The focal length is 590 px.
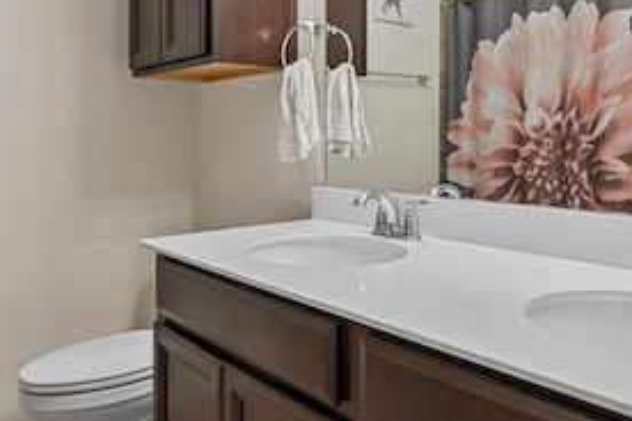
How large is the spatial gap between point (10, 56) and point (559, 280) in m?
1.92

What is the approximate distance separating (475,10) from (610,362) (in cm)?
96

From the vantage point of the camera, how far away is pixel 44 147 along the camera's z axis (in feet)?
7.14

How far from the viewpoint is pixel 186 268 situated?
1405 mm

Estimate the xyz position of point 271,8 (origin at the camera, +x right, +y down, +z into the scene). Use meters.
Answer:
(-0.14, -0.66, 1.86)

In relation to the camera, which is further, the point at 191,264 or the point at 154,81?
the point at 154,81

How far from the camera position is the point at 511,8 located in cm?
130

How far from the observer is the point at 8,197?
83.3 inches

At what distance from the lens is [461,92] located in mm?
1424

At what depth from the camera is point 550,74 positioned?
124 cm

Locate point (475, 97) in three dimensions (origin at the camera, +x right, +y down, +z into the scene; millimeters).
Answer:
(395, -282, 1395)

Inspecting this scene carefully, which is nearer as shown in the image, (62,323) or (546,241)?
(546,241)

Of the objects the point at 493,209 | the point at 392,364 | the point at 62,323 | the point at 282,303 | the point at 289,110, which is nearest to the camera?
the point at 392,364

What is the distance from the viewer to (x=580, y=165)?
1.20m

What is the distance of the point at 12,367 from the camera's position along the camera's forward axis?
2185 mm

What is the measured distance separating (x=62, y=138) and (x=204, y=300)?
1.21 m

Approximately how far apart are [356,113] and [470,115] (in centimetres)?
41

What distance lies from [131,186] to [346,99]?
1075 millimetres

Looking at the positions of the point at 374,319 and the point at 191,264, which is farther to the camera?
the point at 191,264

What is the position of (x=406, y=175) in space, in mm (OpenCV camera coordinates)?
(256, -104, 1606)

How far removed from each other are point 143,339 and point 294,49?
1.07 meters

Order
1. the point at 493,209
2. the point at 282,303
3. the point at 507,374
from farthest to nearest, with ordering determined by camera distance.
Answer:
the point at 493,209 → the point at 282,303 → the point at 507,374

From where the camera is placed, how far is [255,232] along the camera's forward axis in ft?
5.62
